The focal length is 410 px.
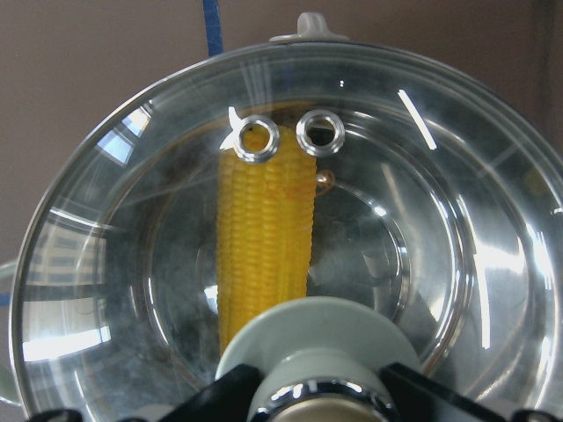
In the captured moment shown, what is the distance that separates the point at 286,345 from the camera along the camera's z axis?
0.439ft

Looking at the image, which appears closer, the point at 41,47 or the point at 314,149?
the point at 314,149

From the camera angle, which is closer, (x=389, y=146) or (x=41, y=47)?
(x=389, y=146)

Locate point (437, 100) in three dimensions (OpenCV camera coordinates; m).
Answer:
(0.060, -0.043, 0.161)

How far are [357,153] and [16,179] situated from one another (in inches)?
9.39

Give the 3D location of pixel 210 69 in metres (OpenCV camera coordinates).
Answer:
(-0.028, -0.052, 0.152)

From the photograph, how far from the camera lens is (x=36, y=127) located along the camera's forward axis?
0.920 feet

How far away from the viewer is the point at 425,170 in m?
0.219

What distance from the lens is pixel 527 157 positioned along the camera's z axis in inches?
6.41

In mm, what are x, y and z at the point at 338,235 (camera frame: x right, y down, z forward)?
(33, 17, 261)

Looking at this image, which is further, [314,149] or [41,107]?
[41,107]

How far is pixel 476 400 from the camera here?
0.210m

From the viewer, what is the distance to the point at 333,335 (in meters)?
0.135

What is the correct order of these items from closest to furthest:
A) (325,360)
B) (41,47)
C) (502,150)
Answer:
(325,360)
(502,150)
(41,47)

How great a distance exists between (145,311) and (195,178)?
8.4cm

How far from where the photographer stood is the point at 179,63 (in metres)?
0.273

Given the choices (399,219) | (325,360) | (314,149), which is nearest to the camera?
(325,360)

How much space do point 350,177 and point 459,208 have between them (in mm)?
64

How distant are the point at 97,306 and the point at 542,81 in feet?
1.016

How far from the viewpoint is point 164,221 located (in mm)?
229

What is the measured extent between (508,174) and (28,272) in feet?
0.666

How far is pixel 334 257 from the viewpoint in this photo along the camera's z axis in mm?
263
